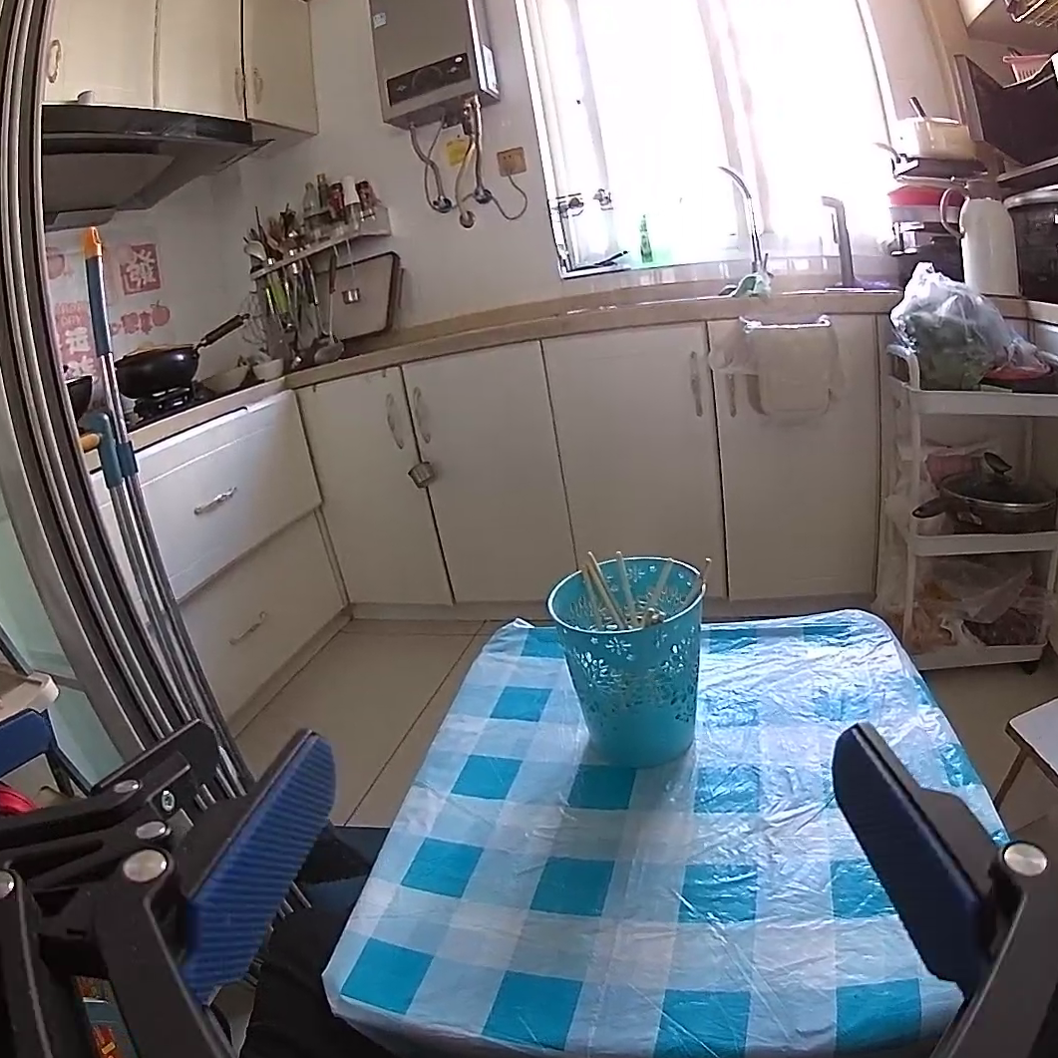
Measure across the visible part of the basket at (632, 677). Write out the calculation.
Actual span: about 11.0 cm
Opposite edges: (570, 674), (698, 660)
Span in the image = sqrt((698 - 570)^2 + (674 - 660)^2) = 129 px
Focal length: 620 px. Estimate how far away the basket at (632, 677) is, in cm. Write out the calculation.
Distance = focal length * actual span / span in the image = 620 * 11.0 / 129 = 52.9 cm
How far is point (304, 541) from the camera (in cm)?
160.3
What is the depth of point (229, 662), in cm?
129.7
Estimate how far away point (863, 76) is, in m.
1.317
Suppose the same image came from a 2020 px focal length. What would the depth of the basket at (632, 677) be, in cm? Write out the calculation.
Distance = focal length * actual span / span in the image = 2020 * 11.0 / 129 = 172.2 cm
